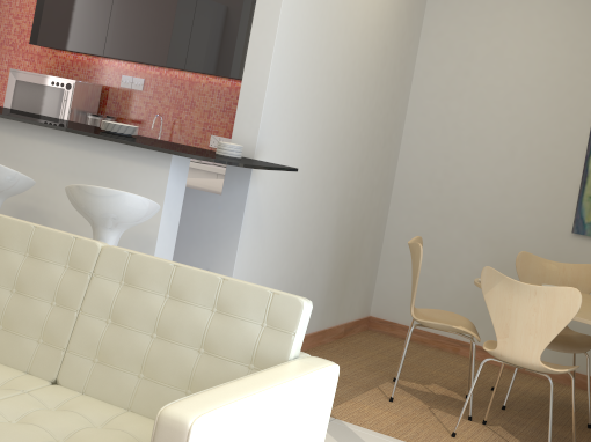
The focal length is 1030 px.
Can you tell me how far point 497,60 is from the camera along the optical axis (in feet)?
24.7

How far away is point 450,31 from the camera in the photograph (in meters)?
7.67

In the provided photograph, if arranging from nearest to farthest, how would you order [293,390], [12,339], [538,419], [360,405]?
[293,390] → [12,339] → [360,405] → [538,419]

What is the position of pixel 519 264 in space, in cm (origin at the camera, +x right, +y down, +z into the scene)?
(140, 26, 669)

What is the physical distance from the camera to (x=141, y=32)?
8.32 m

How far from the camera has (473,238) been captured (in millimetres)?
7651

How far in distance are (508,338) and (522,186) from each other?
90.6 inches

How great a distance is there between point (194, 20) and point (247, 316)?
5.22 meters

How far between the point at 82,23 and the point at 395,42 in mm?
2861

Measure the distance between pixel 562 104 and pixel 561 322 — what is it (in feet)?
8.28

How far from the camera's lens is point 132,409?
337cm

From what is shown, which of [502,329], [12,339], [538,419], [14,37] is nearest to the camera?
[12,339]

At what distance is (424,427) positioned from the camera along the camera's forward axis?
18.5 ft

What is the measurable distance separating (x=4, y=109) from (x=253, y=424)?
3753 millimetres

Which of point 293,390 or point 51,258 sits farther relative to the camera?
point 51,258

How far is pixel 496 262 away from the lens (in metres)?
7.59

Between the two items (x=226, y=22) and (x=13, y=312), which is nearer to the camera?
(x=13, y=312)

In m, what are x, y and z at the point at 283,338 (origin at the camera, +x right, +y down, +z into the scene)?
(-0.04, 0.36, 3.26)

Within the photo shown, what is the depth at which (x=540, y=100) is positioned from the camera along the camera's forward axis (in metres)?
7.43

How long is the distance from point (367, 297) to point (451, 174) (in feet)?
3.64

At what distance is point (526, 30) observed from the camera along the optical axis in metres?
7.45

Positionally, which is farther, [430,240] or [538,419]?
[430,240]

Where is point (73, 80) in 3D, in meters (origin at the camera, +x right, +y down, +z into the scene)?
(-1.87, -1.18, 8.47)
